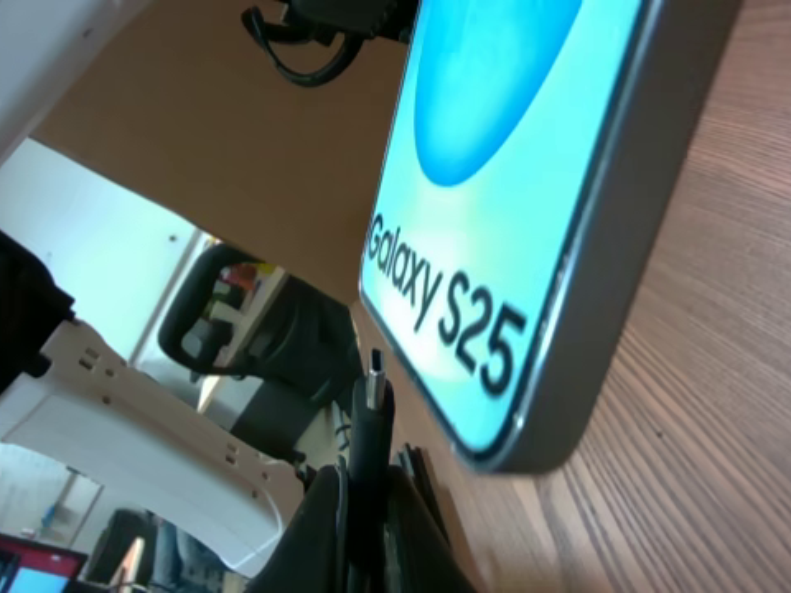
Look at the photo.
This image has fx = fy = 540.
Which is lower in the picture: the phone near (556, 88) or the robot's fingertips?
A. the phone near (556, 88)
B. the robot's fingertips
B
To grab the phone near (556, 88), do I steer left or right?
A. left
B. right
B
